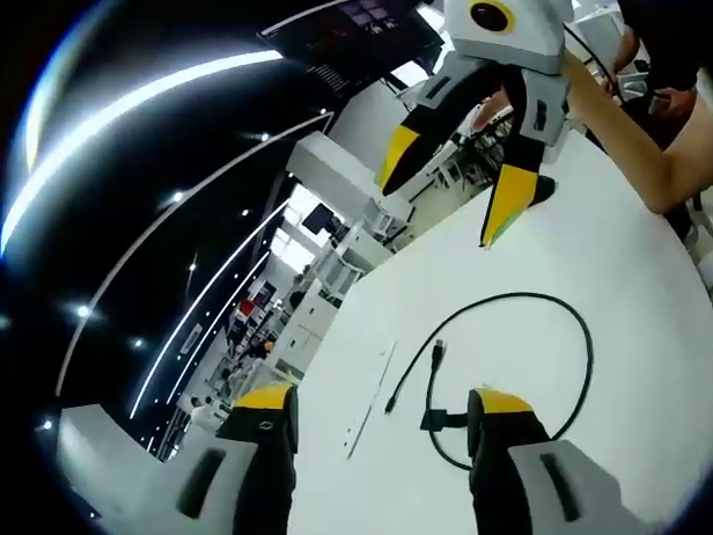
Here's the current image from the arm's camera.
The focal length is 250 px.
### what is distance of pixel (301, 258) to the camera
Around 5329 millimeters.

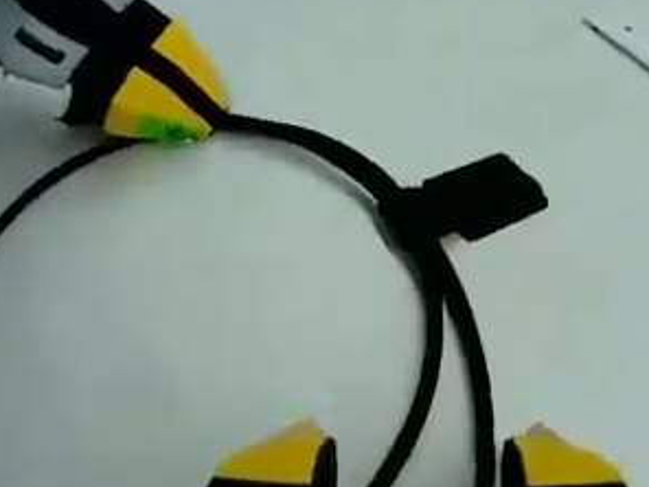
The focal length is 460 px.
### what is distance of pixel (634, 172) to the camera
Around 184 millimeters.

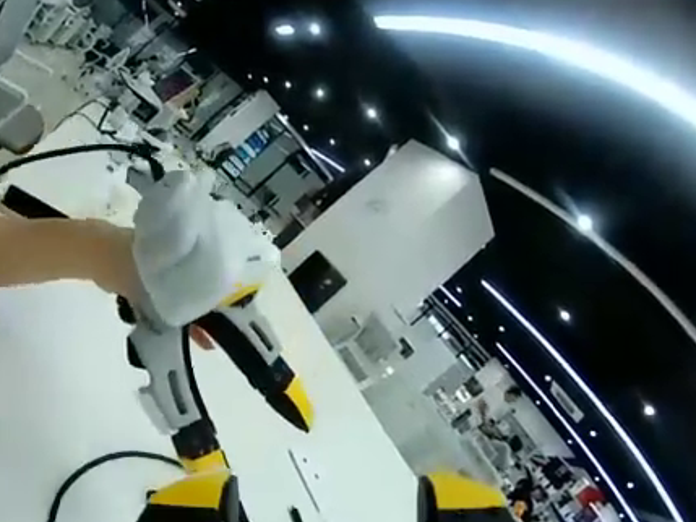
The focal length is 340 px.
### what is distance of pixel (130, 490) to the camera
Around 212 millimeters.

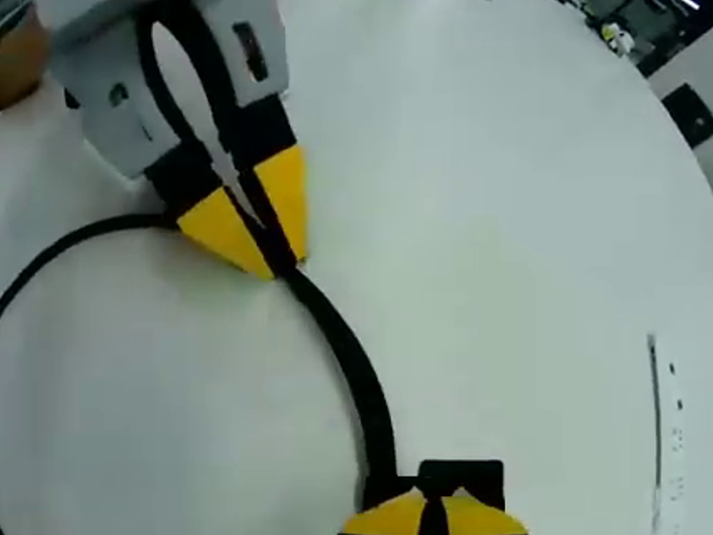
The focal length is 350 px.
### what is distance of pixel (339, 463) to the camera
Around 124 millimeters.

